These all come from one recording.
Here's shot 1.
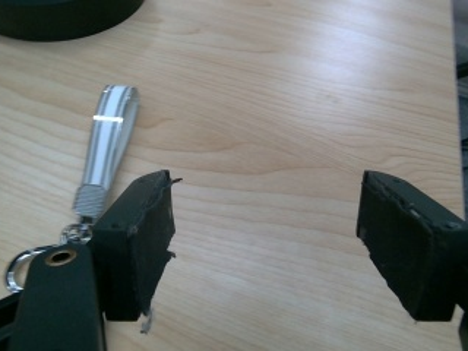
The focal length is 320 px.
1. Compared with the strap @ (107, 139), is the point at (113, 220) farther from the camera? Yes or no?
no
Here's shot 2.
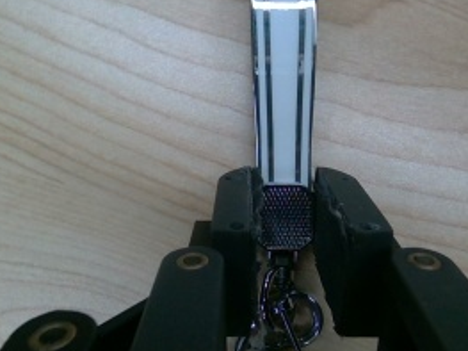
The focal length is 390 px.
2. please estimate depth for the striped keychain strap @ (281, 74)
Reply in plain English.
Depth: 8.5 cm.
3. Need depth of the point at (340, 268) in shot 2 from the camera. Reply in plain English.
Close to 7.4 cm.
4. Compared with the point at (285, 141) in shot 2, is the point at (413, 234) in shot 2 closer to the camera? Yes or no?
no
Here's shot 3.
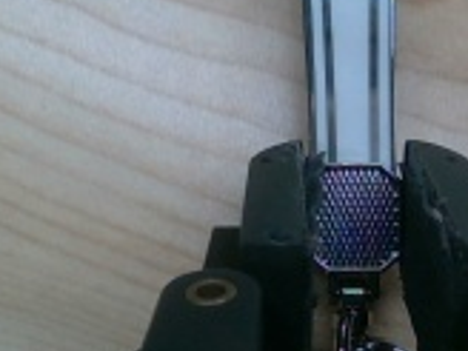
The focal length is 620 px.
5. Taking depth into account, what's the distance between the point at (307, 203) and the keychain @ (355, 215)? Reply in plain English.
Best guess: 1.4 cm.
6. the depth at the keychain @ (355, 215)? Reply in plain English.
That's 9.1 cm.
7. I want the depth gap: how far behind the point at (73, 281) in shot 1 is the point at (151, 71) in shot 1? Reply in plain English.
Roughly 17.2 cm.
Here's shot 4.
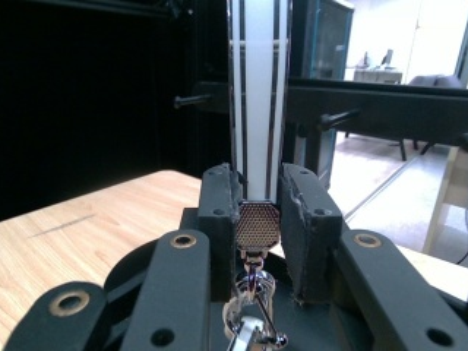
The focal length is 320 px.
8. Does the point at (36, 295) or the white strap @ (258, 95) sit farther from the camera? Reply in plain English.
The point at (36, 295) is the more distant one.
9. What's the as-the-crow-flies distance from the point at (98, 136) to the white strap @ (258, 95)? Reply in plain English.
Best guess: 124.9 cm.
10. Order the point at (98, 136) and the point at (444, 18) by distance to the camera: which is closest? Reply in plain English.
The point at (98, 136), it seems.
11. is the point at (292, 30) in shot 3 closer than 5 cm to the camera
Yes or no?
no
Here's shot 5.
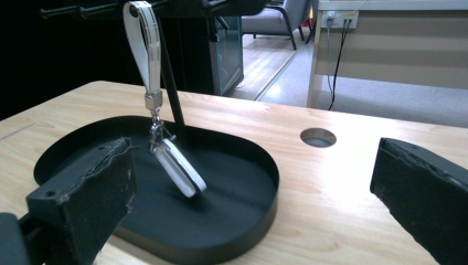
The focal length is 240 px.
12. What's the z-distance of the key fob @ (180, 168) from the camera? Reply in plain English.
That's 24.1 cm.
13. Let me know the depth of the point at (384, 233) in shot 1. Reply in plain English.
Roughly 8.7 cm.
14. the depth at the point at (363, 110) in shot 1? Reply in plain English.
22.8 cm, roughly.
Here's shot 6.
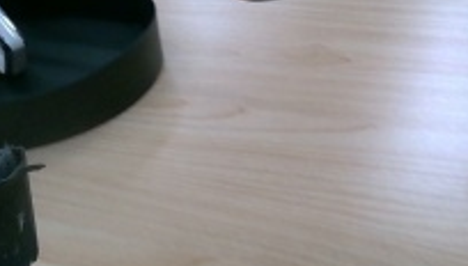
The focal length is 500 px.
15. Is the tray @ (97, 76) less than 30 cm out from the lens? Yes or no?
yes
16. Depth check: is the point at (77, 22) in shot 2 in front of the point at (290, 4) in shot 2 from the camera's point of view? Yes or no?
no
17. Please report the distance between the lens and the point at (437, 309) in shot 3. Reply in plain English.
The point at (437, 309) in shot 3 sits about 7.5 cm away.
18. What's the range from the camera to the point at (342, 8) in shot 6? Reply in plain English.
Roughly 34.8 cm.
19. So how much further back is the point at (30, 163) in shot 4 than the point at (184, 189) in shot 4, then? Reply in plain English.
Around 49.7 cm deeper.
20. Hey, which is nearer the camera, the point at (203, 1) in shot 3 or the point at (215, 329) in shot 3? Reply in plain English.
Pretty sure it's the point at (215, 329) in shot 3.
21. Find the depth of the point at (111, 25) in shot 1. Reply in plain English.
It's about 25.4 cm away.
